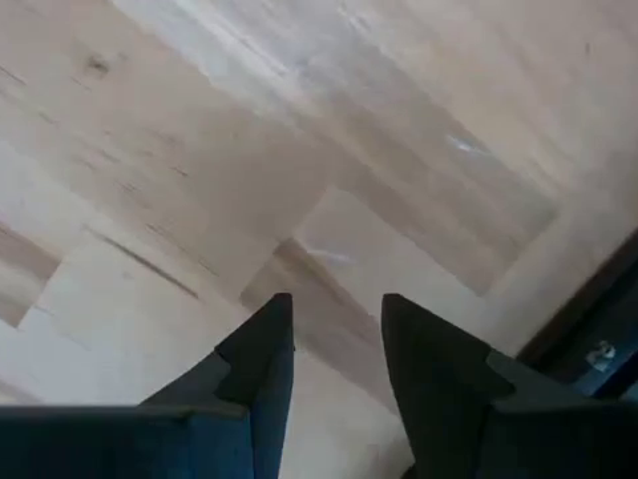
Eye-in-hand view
Input: camera to pixel (141, 272) distance pls
Answer in cm.
Output: 11.4
Input: Could you check if pixel (318, 190) is closer to the camera than 30 centimeters? Return a boolean.
Output: True
Input: how far between pixel (319, 51) and pixel (141, 272)
Answer in cm.
Output: 7.3
Input: Range to pixel (319, 51) in cm?
Output: 10.4
Input: Kindly provide the distance between pixel (120, 145) and pixel (144, 338). Answer in cm.
Output: 5.3
Input: Compute the depth of pixel (144, 338) in camera coordinates. Answer in cm.
Output: 11.9
Input: Pixel (214, 266) is how far from the camera in cm?
Output: 11.5
Input: Depth of pixel (67, 144) from the viewer in cm?
Output: 10.4
